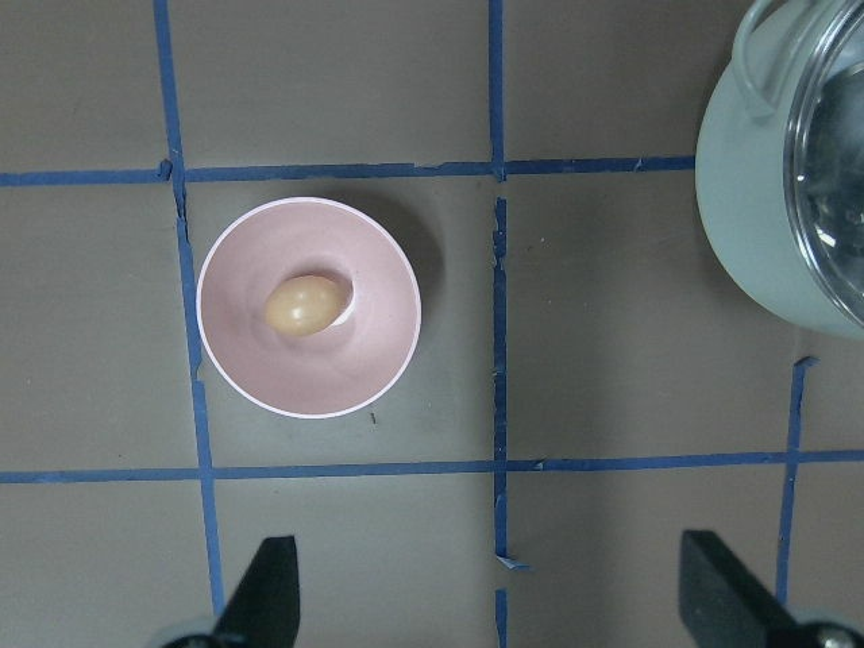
Q1. Would turning the camera left reduce the error in centring the pot located at (780,135)?
Options: yes | no
A1. no

Q2. Is a small leftward camera yaw a good way to centre the pot located at (780,135)?
Options: yes | no
A2. no

